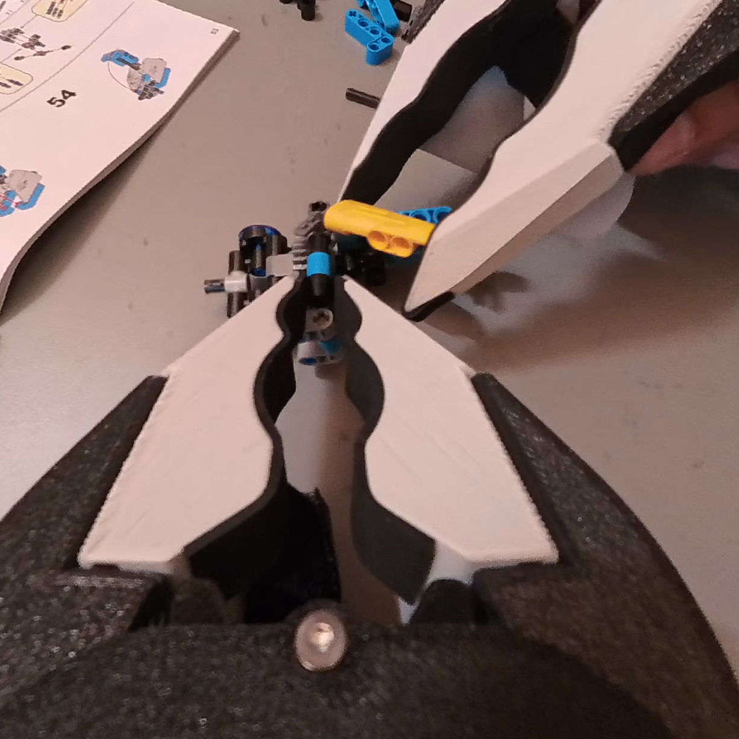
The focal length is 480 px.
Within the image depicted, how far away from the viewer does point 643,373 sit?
19.1 centimetres

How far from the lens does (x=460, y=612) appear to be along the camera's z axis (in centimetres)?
6.2

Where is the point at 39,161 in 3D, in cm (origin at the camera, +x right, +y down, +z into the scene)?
(-13.3, -8.3, 17.4)

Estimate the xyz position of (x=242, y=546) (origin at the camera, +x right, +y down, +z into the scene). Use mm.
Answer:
(-19, 25, 69)

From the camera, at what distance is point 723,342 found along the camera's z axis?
20.0 centimetres

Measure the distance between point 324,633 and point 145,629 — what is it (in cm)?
1.9

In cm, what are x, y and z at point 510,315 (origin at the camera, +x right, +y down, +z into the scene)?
(5.2, -2.2, 19.2)

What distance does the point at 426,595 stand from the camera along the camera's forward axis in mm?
63

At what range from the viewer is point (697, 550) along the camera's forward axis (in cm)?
17.2

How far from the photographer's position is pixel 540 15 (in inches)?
5.31

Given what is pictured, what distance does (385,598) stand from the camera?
0.154 m

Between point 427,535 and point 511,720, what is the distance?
0.074 ft

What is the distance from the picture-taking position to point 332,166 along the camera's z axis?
20.5 centimetres

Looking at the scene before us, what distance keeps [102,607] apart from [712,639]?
0.071m

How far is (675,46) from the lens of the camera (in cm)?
10.2
